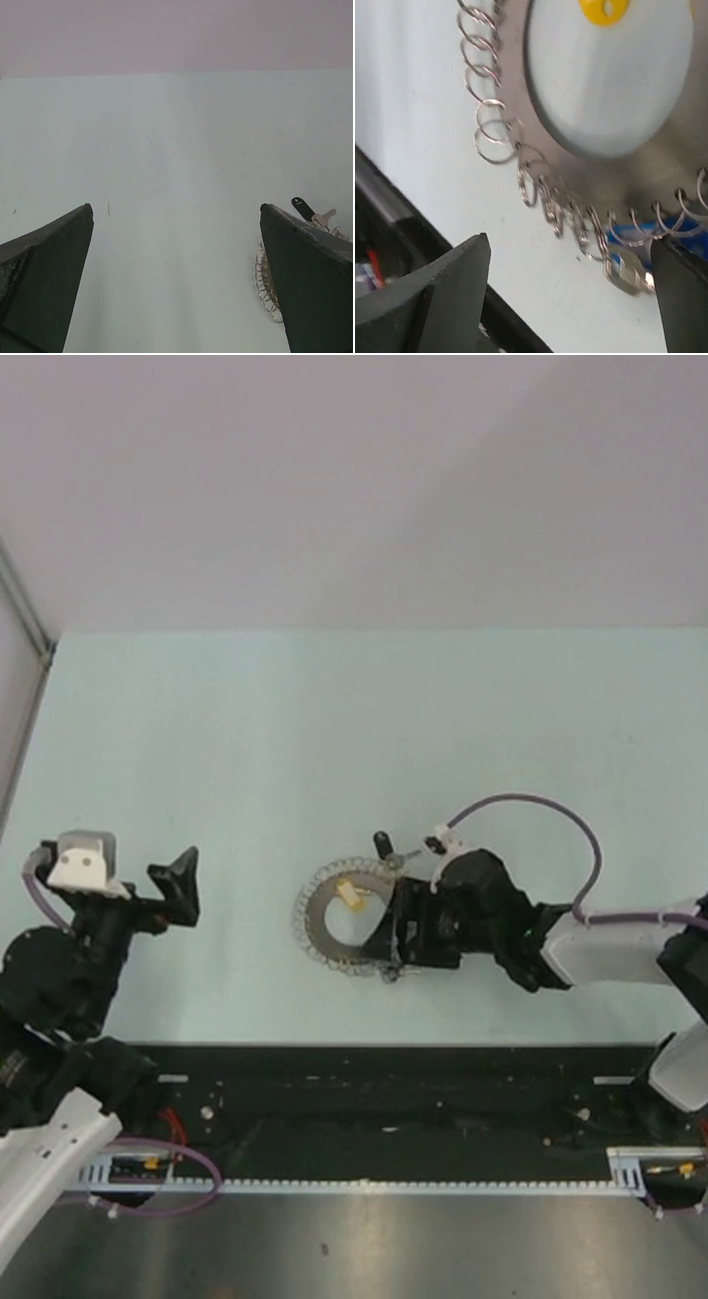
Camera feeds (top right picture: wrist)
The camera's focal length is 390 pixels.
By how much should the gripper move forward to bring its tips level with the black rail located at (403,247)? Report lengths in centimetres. Approximately 10.3 centimetres.
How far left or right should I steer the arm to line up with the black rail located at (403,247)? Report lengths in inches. Roughly 6.0 inches left.
